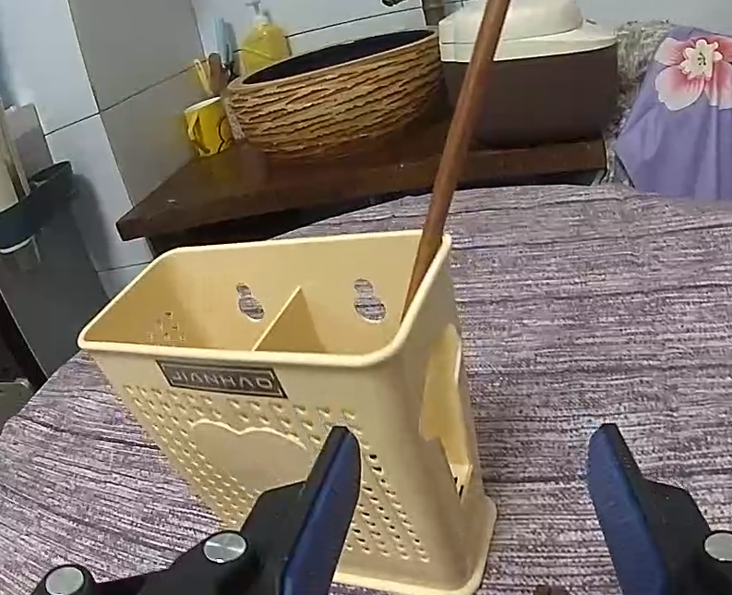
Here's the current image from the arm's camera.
### Could you estimate how far point (379,198) is from the camera?
Point (379,198) sits 79.4 cm from the camera.

### How far apart are point (379,198) and point (294,388) in real space, point to point?
Going straight from point (379,198) to point (294,388) covers 64.8 cm.

### point (115,20) further from lens than point (693,345)
(yes/no)
Yes

### Is it point (89,127) or point (566,489) that's farther from the camera?
Out of point (89,127) and point (566,489), the one further from the camera is point (89,127).

### How far away from the viewer does point (294,388) sit?
In this image, the depth of point (294,388) is roughly 16.9 cm.

### What's the z-distance of point (102,245) from the camera?
Seen from the camera, point (102,245) lies at a depth of 103.7 cm.

### In three-dimensional space, how far apart are point (89,127) and point (102,245)?
A straight line from point (89,127) to point (102,245) would be 23.9 cm long.

